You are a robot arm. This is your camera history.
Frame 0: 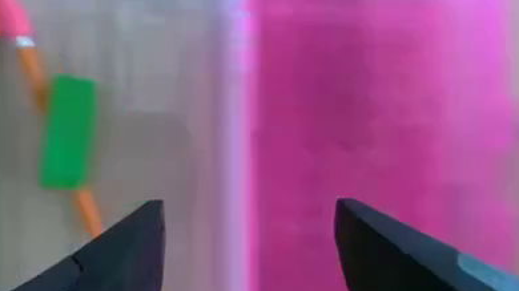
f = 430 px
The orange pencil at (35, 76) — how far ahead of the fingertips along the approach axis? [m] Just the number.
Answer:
0.098
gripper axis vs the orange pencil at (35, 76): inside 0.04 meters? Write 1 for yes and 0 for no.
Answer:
0
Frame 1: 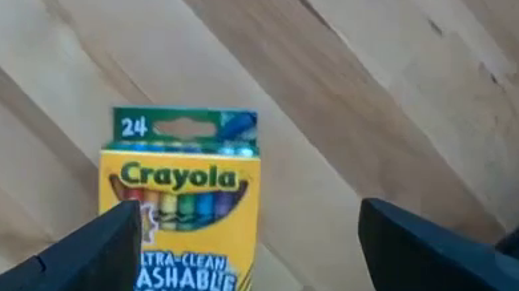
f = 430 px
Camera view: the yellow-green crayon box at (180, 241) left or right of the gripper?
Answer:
left
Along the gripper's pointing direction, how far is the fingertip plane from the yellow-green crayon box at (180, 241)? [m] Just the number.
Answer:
0.069
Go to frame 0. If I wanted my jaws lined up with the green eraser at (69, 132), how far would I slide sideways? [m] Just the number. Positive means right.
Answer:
-0.074
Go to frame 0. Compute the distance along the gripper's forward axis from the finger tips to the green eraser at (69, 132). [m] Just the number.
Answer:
0.083
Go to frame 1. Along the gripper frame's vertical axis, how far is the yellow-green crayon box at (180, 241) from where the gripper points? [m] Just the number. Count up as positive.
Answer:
-0.052
